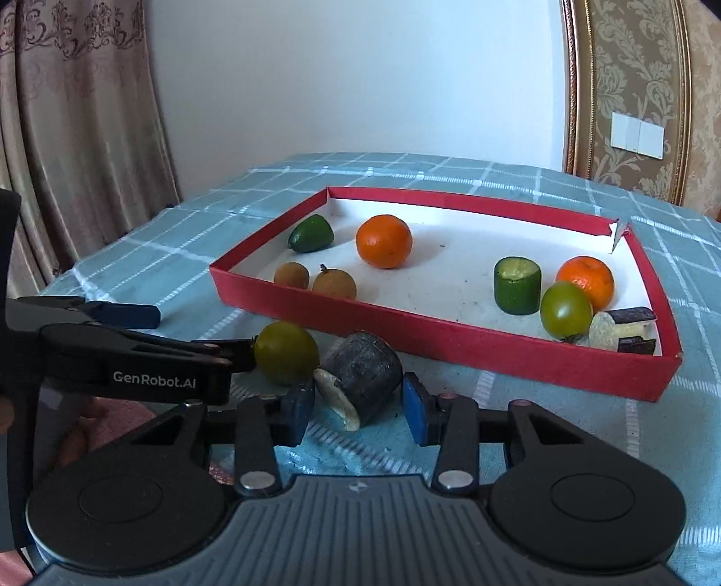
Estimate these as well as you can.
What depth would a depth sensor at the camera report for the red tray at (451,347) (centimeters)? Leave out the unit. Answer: 16.8
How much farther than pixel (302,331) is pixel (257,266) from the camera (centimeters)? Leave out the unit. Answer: 10.5
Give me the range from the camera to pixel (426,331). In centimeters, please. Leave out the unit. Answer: 16.7
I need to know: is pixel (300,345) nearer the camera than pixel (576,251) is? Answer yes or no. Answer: Yes.
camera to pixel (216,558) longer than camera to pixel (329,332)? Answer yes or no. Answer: No.
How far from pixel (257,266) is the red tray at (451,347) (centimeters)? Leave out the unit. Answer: 17.9
